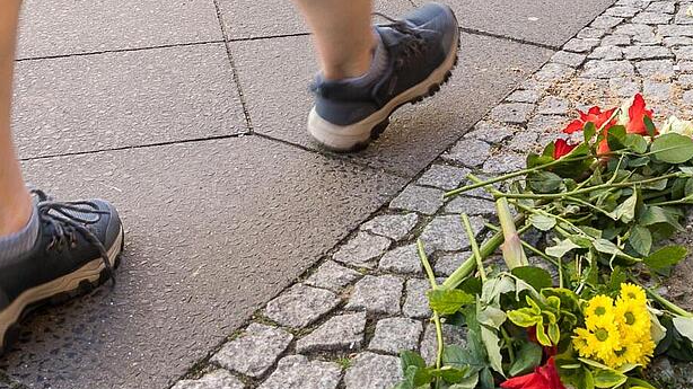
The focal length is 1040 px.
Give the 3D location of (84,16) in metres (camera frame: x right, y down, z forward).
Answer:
(-0.83, -0.56, 3.34)

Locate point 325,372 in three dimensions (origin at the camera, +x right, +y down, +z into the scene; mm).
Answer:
(-31, 280, 1668)

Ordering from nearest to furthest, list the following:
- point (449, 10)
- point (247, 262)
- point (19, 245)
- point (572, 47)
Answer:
point (19, 245)
point (247, 262)
point (449, 10)
point (572, 47)

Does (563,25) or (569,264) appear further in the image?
(563,25)

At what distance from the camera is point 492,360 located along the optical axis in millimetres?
1533

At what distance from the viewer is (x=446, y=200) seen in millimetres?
2146

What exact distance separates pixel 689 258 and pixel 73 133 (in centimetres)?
145

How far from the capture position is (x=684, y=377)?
5.25 feet

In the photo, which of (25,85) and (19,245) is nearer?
(19,245)

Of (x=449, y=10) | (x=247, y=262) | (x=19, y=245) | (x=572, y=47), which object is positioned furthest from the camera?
(x=572, y=47)

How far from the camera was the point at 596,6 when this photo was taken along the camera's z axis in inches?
132

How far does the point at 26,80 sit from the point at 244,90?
0.59 metres

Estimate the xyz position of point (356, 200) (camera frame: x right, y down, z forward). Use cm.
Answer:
(2, 1, 217)

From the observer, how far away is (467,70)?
2.84 meters

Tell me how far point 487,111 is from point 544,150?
38 cm

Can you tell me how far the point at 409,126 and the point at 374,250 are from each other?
58 cm

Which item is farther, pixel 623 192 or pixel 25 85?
pixel 25 85

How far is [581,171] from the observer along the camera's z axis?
2074 millimetres

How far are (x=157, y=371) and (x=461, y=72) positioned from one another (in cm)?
142

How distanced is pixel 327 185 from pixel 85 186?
52 cm

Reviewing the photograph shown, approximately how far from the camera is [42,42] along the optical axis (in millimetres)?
3114

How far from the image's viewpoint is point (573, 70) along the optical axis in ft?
9.24

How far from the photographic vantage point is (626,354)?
4.89ft
